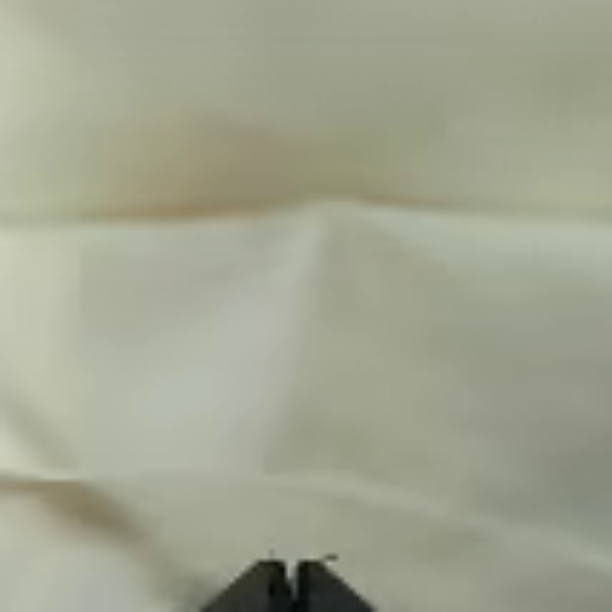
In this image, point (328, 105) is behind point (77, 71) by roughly 4.5 cm.
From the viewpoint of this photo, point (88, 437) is 26.0 cm away.
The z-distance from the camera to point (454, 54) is 27.4 cm.
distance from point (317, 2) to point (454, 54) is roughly 3.0 cm
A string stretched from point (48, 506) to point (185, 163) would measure 7.0 cm.
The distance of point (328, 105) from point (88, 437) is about 8.0 cm.
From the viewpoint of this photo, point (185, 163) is 25.9 cm away.
